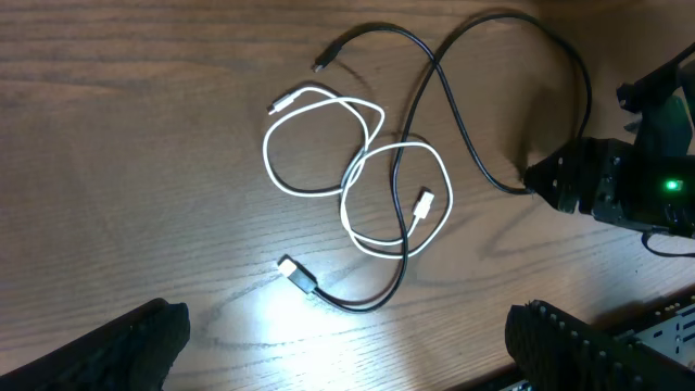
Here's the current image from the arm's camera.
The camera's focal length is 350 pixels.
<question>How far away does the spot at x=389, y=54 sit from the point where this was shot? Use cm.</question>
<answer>About 32.1 centimeters.</answer>
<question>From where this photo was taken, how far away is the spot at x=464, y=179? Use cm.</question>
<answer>About 36.4 centimeters.</answer>
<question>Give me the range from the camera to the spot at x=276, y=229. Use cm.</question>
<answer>About 31.8 centimeters.</answer>
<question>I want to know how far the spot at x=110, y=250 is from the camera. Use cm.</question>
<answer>About 28.3 centimeters.</answer>
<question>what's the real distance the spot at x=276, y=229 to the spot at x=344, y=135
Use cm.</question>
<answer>About 10.5 centimeters.</answer>
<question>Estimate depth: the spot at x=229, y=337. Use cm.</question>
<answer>About 32.2 centimeters.</answer>
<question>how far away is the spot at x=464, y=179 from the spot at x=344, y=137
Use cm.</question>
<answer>About 13.5 centimeters.</answer>
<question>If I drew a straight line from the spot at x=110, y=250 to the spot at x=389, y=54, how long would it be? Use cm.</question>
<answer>About 29.0 centimeters.</answer>
